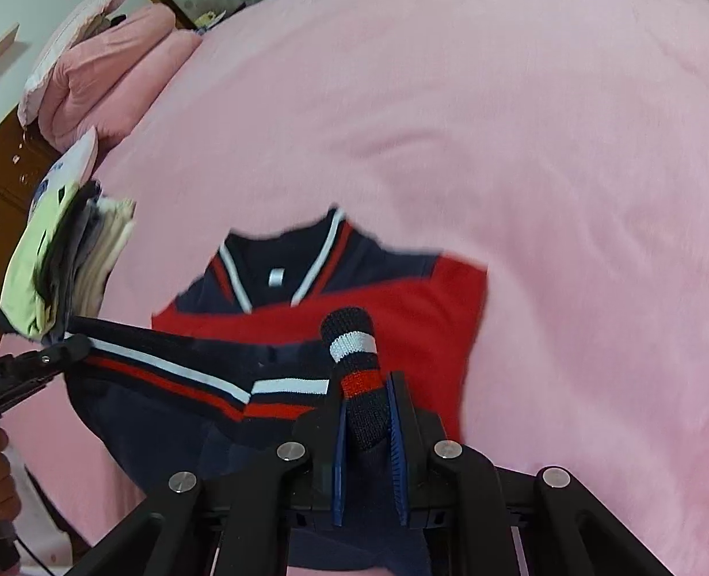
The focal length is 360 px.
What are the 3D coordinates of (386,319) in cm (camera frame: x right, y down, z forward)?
(2.3, 2.3, 25.6)

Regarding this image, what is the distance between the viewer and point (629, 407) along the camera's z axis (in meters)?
0.169

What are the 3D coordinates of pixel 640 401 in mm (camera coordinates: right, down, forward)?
(186, 73, 166)

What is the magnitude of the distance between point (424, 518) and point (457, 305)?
0.200 metres

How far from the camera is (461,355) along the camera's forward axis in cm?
23.6

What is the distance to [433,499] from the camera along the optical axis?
0.064 m

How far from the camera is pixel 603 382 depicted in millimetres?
186

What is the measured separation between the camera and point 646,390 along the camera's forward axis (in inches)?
6.56

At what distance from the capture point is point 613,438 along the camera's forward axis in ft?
0.550

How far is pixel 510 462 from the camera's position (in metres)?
0.195

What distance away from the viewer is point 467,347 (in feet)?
0.782

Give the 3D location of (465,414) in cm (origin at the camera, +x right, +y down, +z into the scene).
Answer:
(7.6, 8.6, 22.4)

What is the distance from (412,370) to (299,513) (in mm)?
178

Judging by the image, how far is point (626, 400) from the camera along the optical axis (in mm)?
172
